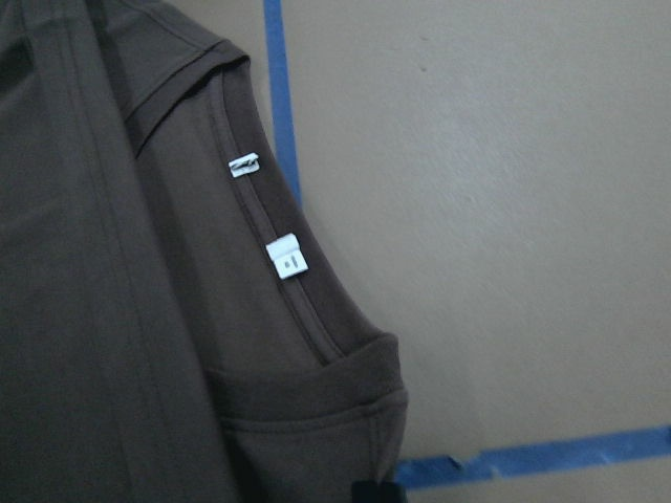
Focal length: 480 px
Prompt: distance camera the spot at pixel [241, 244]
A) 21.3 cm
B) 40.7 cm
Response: A

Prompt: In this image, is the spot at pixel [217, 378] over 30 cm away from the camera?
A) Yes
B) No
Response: B

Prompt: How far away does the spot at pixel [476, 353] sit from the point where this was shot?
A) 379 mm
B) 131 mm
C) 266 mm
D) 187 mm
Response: D

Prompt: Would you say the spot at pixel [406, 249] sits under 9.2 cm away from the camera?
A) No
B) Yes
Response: A

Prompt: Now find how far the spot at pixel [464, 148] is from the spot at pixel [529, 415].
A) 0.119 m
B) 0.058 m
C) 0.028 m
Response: A

